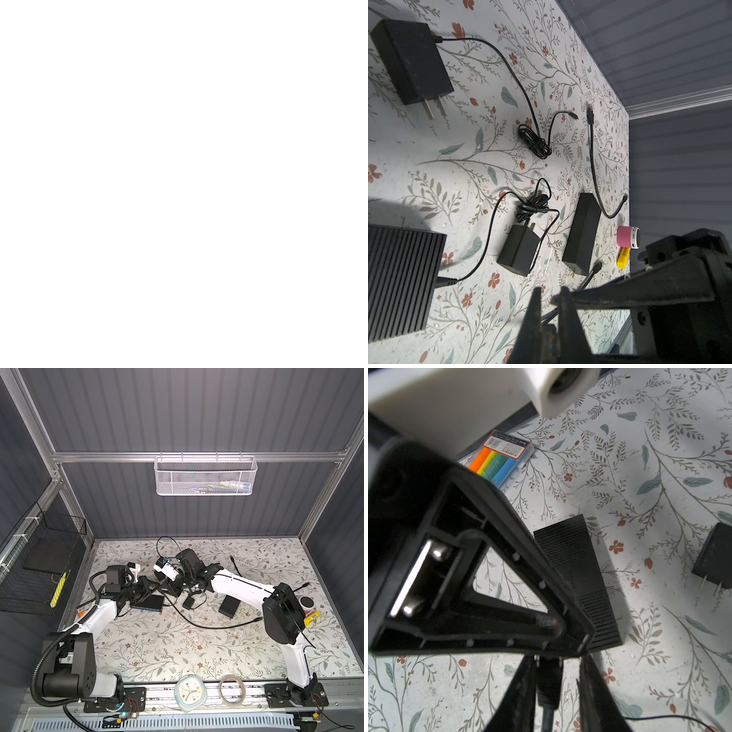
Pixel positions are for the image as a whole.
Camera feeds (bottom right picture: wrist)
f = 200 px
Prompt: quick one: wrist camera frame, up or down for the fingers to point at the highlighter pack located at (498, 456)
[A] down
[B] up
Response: [B] up

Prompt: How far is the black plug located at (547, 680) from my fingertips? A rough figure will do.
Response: 8 millimeters

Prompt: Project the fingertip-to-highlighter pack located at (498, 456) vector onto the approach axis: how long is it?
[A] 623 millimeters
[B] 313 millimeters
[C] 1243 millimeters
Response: [B] 313 millimeters

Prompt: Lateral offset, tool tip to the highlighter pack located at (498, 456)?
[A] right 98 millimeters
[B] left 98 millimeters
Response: [B] left 98 millimeters

